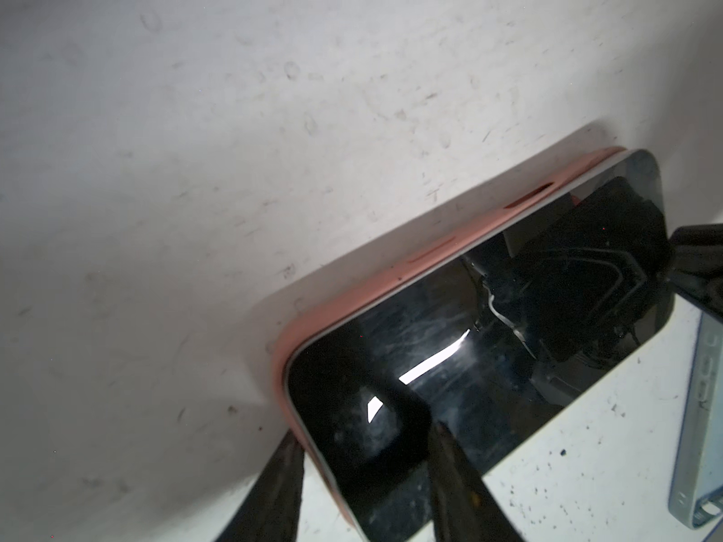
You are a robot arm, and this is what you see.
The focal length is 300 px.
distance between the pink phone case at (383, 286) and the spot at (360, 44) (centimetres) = 5.7
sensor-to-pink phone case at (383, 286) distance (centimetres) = 8.3
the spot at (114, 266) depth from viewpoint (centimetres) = 6.9
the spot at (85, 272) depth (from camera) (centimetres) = 6.7
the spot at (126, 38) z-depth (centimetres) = 6.1
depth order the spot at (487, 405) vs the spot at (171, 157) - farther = spot at (487, 405)
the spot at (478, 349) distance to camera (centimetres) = 9.4
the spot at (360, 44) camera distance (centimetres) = 7.4
